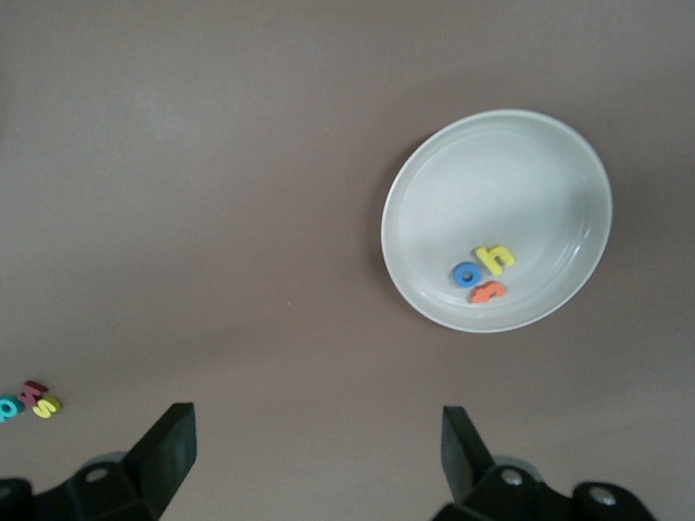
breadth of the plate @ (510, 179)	198mm
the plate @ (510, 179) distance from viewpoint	370mm
